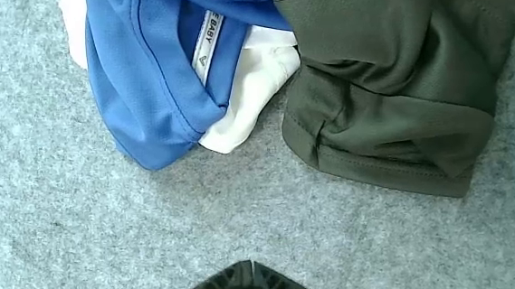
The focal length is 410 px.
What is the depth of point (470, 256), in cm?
23.1
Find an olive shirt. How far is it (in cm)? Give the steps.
Pixel: (395, 83)
Opposite edges: (290, 90), (495, 90)
Size in the image = 495 − 290 = 205 px
Physical size ≈ 10.5 cm
Depth = focal length × physical size / size in the image = 410 × 10.5 / 205 = 21.0 cm
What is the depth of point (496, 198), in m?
0.23
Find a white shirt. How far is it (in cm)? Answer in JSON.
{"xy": [251, 83], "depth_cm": 23.4}
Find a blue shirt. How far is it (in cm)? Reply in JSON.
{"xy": [150, 66], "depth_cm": 22.3}
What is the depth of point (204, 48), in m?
0.22
